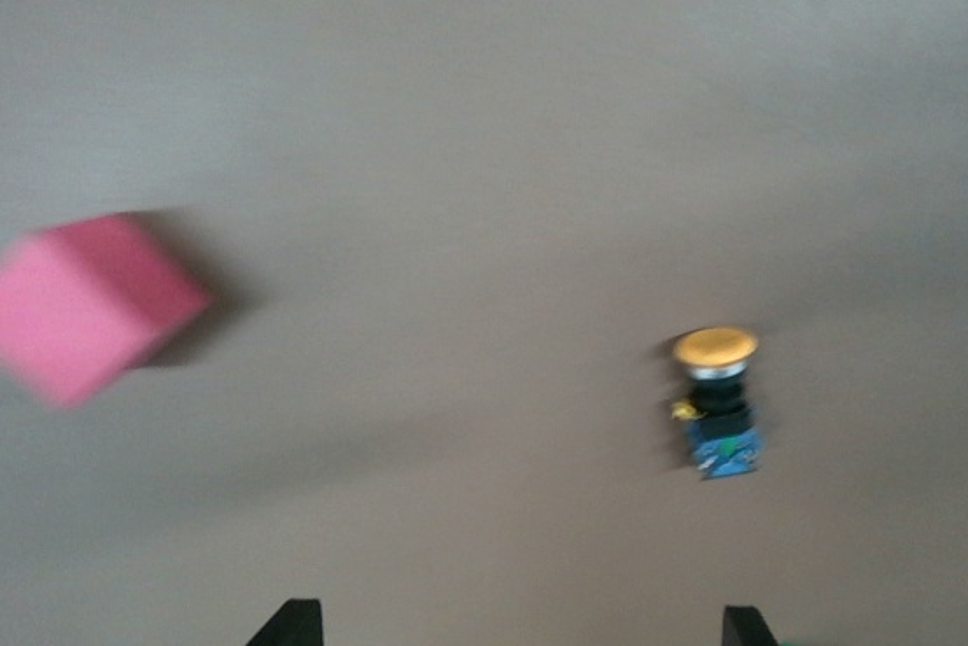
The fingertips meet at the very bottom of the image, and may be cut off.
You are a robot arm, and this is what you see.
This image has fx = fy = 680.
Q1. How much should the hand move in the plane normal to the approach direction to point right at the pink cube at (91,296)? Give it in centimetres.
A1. 19.5 left, 9.0 up

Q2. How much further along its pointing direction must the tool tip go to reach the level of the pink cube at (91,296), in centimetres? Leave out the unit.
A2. 13.5

